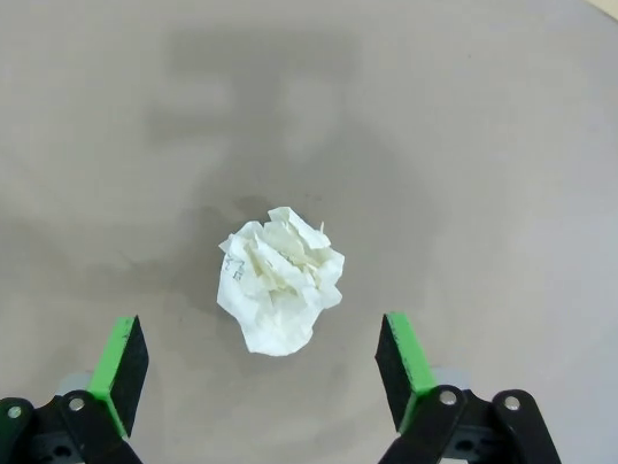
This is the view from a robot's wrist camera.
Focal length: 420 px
The true width of the paper near (280,272) is 1.9 in.
